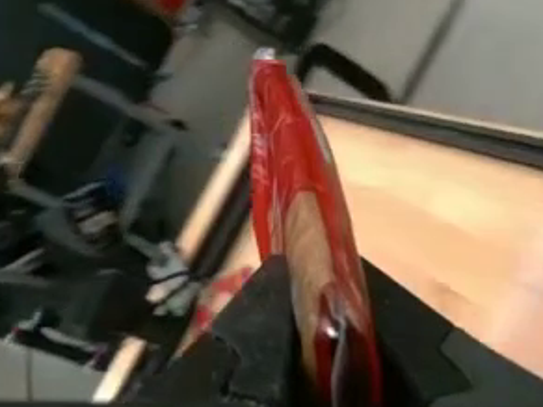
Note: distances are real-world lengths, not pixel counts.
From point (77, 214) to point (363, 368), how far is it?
16.00 inches

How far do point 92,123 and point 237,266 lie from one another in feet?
9.42

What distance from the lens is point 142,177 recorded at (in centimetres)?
317.8

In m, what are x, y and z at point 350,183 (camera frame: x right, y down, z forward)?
(0.086, -0.023, 0.663)

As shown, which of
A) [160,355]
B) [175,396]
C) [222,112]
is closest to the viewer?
[175,396]

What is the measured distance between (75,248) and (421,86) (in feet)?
6.10

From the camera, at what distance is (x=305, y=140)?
10.5 centimetres

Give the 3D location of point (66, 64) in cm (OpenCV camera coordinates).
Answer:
(-94.6, -64.0, 268.6)

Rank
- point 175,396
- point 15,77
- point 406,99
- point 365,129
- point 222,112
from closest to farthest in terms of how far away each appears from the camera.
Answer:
point 175,396, point 365,129, point 406,99, point 222,112, point 15,77

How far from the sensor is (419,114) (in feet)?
1.93

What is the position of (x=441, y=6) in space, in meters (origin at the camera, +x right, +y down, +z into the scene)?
(0.619, -0.721, 2.190)

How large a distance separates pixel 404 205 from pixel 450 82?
59.21 inches

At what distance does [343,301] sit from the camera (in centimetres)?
7.5

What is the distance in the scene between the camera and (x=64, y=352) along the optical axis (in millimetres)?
3017

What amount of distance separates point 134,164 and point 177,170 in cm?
37.6

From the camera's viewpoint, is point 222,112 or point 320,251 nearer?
point 320,251

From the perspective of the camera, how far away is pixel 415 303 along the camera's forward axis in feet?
0.28

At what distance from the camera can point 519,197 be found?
468mm

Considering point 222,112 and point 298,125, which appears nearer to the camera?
point 298,125

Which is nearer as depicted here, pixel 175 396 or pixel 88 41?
pixel 175 396

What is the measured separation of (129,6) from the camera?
4.35 meters

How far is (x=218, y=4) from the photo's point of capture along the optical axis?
300.1 cm
